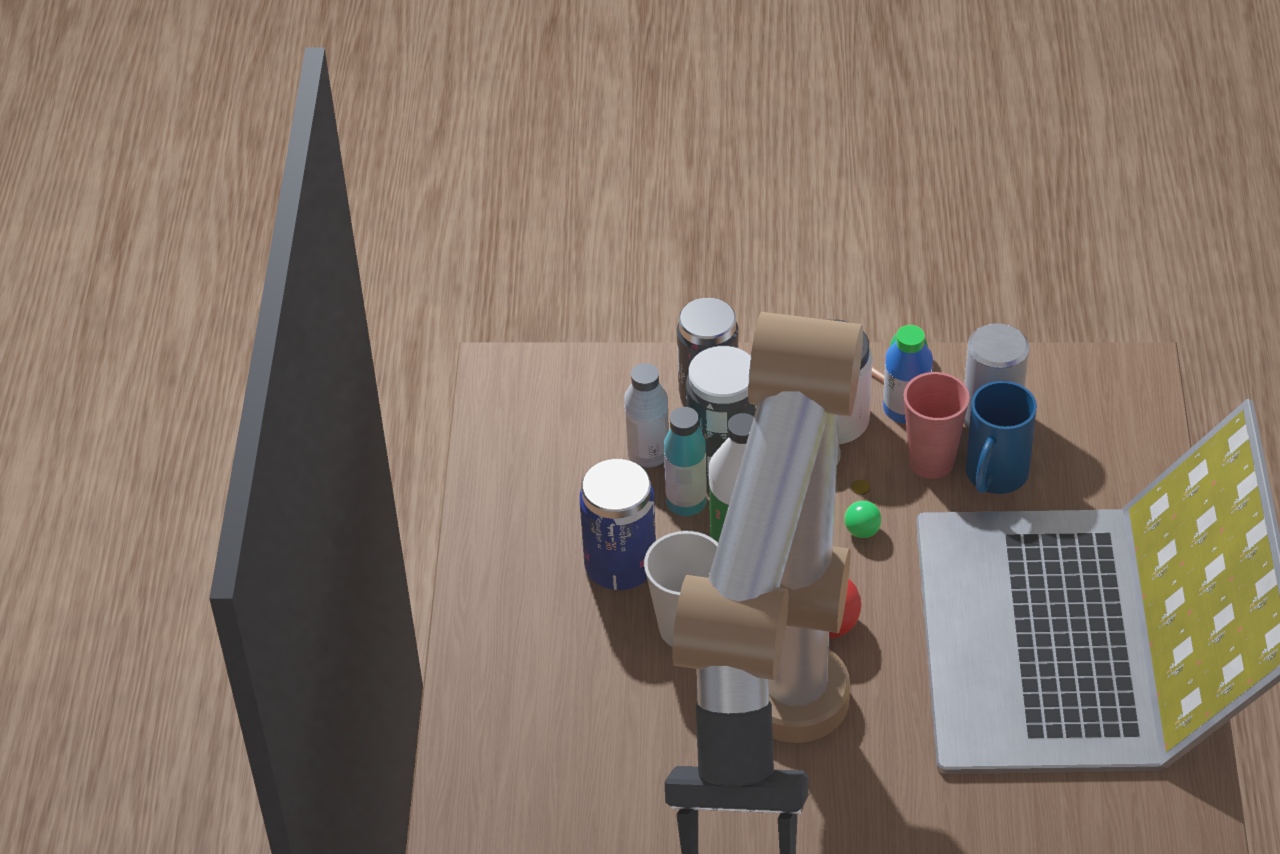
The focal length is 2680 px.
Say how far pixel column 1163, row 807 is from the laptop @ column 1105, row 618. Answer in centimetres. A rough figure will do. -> 23cm
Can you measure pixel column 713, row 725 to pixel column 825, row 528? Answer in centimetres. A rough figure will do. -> 23cm
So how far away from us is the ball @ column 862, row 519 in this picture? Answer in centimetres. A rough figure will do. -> 284cm
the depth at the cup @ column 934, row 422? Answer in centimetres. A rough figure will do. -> 284cm
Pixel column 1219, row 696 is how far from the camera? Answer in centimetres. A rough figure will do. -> 261cm
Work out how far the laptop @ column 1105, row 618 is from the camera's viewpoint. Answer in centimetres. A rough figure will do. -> 278cm
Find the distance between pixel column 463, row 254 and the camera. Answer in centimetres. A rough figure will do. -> 415cm
